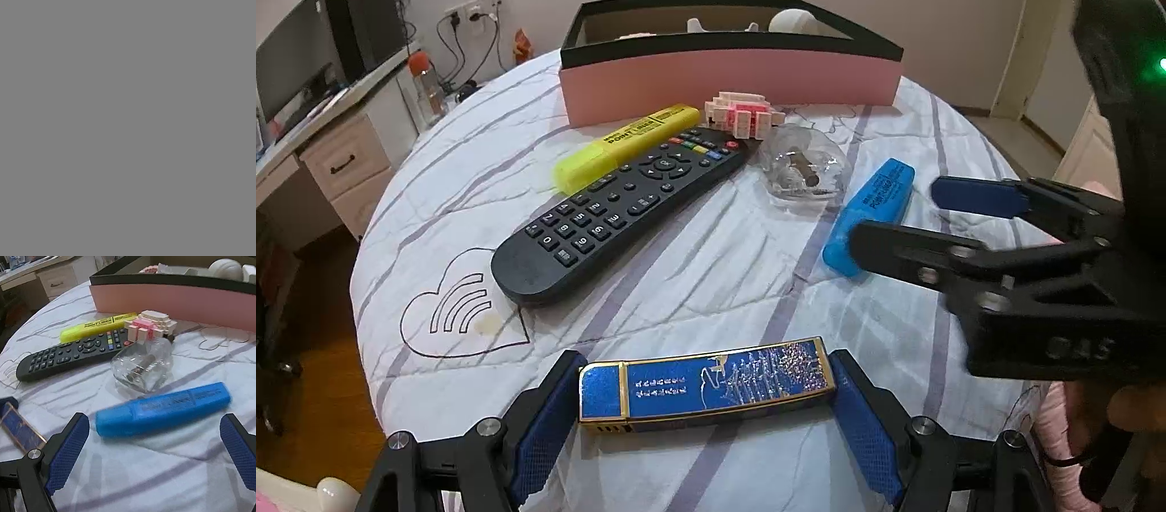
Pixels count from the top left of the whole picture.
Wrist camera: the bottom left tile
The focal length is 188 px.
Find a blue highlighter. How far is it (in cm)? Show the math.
Pixel: (163, 408)
Edge pixels: (159, 395), (167, 432)
Apparent size = √((167 − 159)² + (432 − 395)²) = 38 px
Actual size ≈ 2.8 cm
Distance from the camera = focal length × actual size ÷ apparent size = 188 × 2.8 ÷ 38 = 13.9 cm
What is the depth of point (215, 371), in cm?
16.2
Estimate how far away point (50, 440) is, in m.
0.08
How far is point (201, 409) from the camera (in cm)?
12.8
